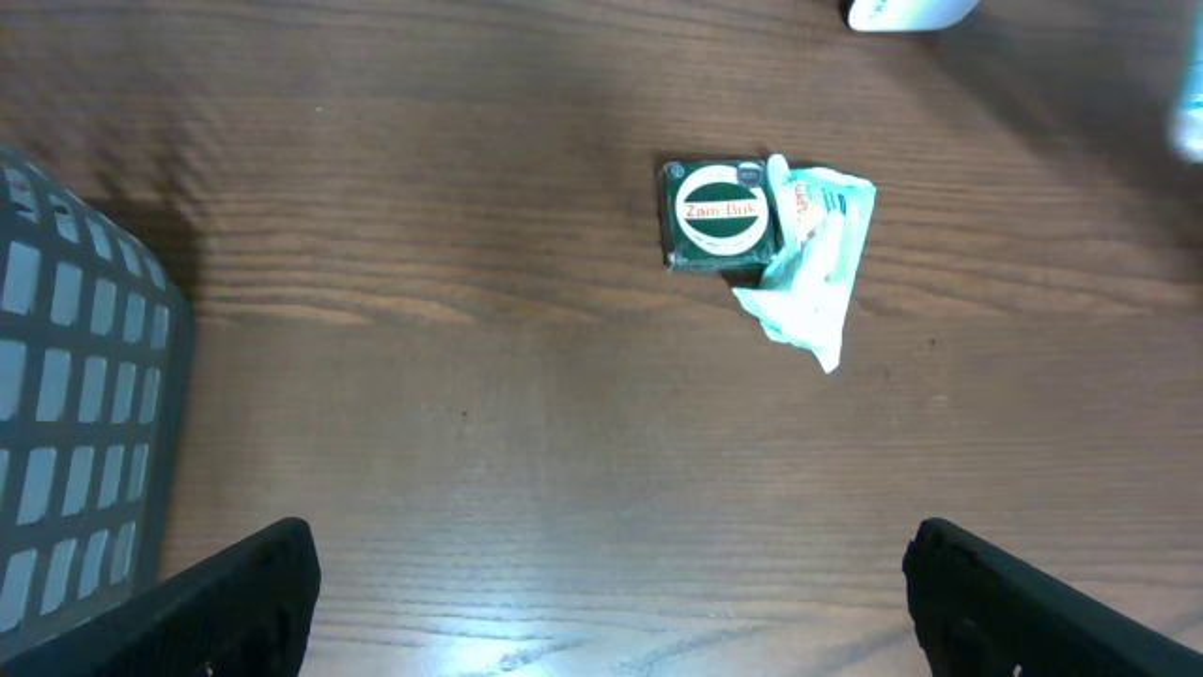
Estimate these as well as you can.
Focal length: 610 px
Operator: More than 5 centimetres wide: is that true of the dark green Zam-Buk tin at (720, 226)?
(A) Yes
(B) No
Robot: A
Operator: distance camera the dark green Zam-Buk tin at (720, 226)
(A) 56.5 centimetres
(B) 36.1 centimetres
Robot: B
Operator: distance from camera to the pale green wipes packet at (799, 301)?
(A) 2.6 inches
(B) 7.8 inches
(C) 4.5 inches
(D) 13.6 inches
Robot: D
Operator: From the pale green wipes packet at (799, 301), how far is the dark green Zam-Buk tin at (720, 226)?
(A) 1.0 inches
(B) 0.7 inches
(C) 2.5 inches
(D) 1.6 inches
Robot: C
